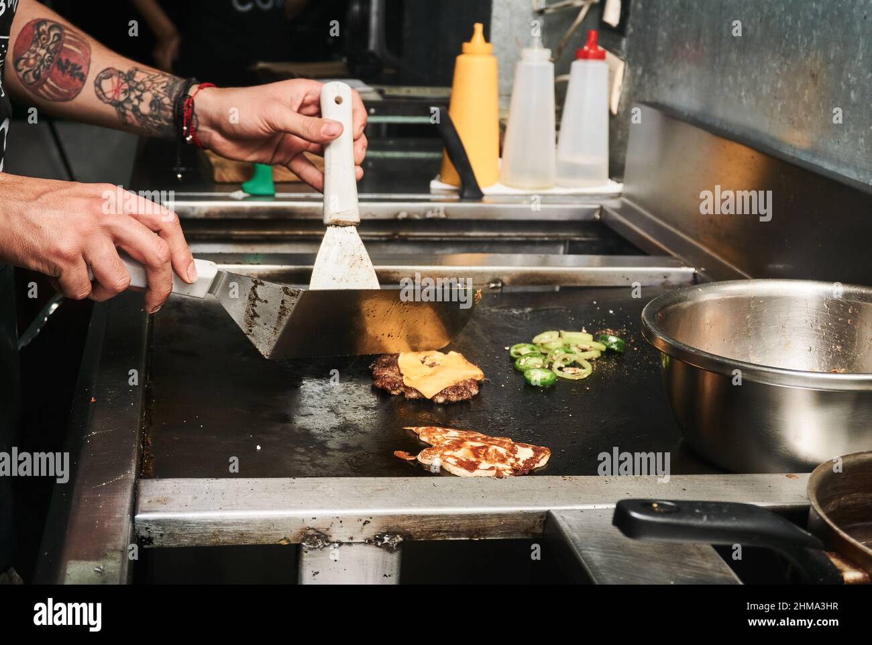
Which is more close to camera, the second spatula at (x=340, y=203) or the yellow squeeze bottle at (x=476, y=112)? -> the second spatula
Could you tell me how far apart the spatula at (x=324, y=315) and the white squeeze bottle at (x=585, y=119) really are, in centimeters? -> 67.5 centimeters
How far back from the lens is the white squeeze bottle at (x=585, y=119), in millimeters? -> 1683 millimeters
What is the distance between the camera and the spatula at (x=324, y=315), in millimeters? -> 1116 millimeters
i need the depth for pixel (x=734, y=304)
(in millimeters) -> 1062 millimeters
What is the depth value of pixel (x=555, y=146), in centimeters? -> 174.7 centimeters
